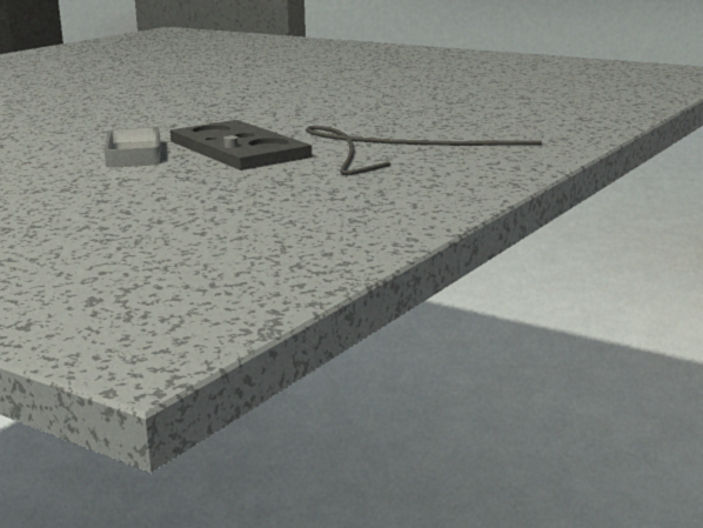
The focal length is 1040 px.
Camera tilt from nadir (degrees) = 70
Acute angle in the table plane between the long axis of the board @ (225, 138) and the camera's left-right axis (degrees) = 56
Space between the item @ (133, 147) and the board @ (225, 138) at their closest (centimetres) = 1.1
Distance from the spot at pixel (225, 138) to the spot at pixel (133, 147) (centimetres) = 9.4
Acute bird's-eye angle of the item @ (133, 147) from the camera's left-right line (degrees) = 80
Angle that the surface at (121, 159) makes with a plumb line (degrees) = 0
